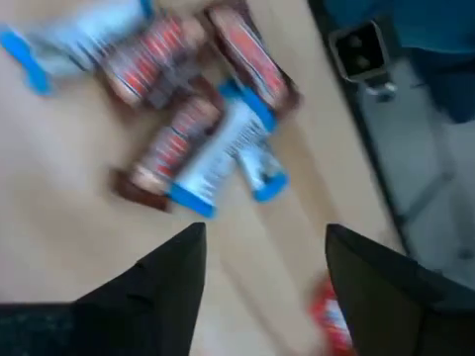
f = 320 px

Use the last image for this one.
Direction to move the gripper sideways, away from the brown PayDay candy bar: right.
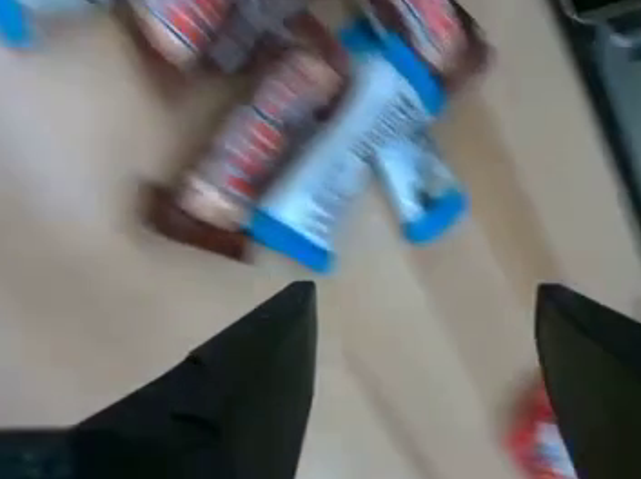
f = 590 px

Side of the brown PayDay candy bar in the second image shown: left.
